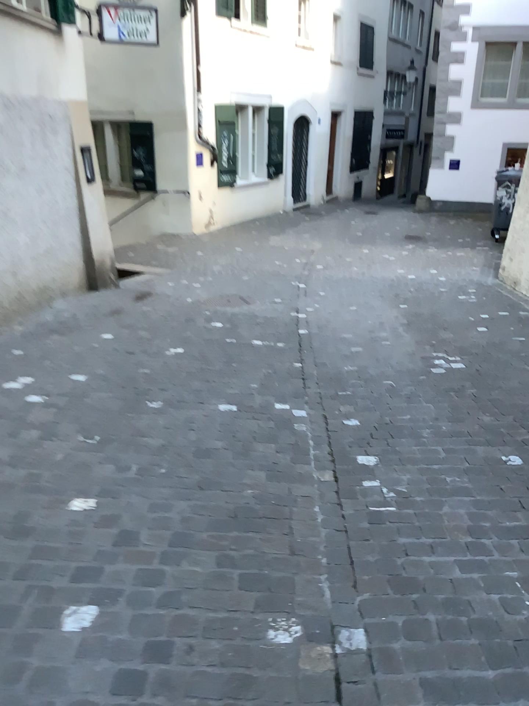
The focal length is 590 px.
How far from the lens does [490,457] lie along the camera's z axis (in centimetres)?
290

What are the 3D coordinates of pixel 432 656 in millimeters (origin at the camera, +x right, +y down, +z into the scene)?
(474, 871, 1639)

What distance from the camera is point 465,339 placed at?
16.4 ft

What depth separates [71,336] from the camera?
4957 mm

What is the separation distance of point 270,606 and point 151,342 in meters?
3.28

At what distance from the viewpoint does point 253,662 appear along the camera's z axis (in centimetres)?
161

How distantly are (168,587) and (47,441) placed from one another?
131 centimetres

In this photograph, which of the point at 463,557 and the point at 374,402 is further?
the point at 374,402

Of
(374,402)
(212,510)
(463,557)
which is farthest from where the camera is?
(374,402)

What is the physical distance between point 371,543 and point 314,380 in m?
1.97

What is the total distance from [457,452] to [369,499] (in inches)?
27.8

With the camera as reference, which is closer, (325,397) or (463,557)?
(463,557)

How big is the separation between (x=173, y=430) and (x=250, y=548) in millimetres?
1150

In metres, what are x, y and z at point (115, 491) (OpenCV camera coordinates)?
(-0.63, 0.62, 2.48)

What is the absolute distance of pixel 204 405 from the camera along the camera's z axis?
3.55m

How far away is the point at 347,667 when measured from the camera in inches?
63.1

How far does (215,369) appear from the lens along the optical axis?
4238 millimetres

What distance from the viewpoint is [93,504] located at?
2355 millimetres

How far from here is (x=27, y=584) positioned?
6.11 ft

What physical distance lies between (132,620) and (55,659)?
0.24 metres

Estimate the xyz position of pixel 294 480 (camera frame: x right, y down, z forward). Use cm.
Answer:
(14, 62, 268)

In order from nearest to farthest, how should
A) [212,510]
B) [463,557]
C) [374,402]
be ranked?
[463,557]
[212,510]
[374,402]
